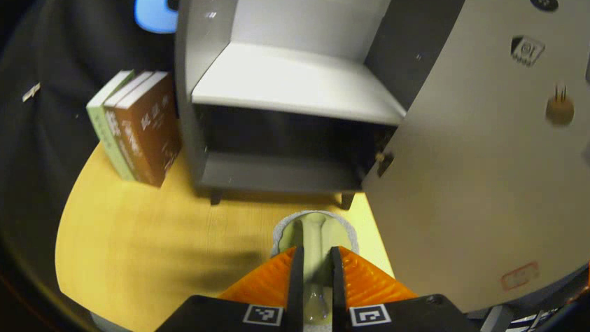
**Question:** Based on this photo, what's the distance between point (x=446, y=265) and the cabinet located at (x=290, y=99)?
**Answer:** approx. 36.3cm

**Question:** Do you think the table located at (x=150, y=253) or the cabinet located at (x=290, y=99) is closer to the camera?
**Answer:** the cabinet

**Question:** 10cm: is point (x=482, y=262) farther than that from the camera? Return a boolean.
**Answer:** true

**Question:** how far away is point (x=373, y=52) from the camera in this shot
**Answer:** approx. 46.0cm

